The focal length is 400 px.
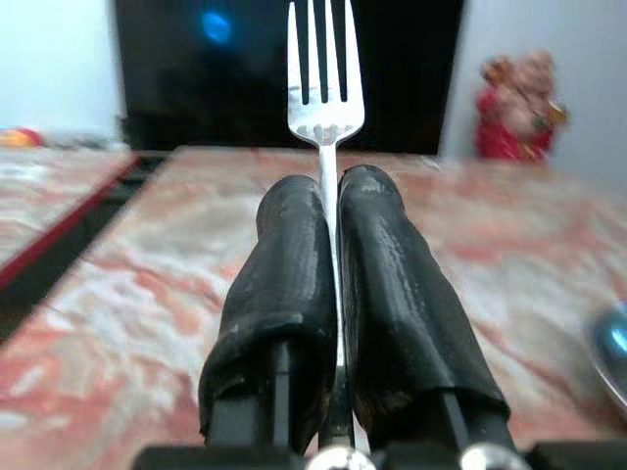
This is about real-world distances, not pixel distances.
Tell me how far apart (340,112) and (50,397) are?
0.794ft

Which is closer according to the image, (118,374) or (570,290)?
(118,374)

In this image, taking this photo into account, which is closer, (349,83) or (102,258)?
(349,83)

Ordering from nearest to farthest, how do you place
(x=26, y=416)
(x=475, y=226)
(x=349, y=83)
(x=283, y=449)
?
1. (x=283, y=449)
2. (x=349, y=83)
3. (x=26, y=416)
4. (x=475, y=226)

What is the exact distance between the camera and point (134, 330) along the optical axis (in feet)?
0.966

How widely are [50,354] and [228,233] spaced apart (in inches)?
8.96

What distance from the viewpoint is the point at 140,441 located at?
0.210 meters

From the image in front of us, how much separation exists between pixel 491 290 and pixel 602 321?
101 millimetres

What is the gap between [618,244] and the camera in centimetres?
49.5

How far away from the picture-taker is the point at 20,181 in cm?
62.5

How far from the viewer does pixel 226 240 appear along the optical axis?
1.465 feet

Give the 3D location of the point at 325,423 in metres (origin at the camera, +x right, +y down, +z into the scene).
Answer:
(0.003, 0.036, 0.074)

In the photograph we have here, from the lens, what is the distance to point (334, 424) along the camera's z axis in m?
0.074

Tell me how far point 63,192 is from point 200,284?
37.2 centimetres

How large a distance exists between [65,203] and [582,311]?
2.060 ft

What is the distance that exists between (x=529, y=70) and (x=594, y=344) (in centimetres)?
137.7

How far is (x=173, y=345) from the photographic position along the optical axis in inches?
11.11

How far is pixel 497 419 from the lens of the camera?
0.068m

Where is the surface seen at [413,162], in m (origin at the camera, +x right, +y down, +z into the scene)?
(0.223, -0.150, 0.852)

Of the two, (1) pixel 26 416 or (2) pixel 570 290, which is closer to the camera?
(1) pixel 26 416

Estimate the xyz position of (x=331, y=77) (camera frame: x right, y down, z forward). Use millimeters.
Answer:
(6, -46, 117)

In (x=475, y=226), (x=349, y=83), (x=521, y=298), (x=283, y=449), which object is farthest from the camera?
(x=475, y=226)

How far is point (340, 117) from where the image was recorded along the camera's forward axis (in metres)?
0.115
